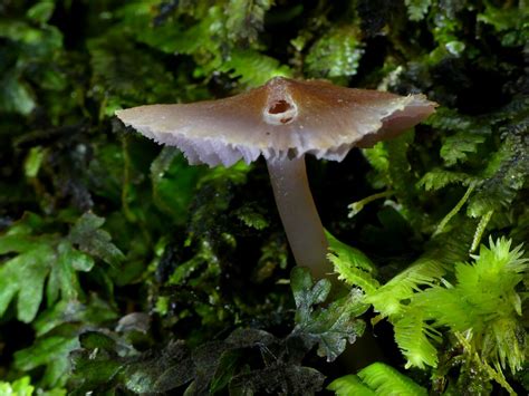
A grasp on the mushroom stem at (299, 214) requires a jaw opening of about 0.2 inches.
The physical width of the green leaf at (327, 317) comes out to 0.4 inches.
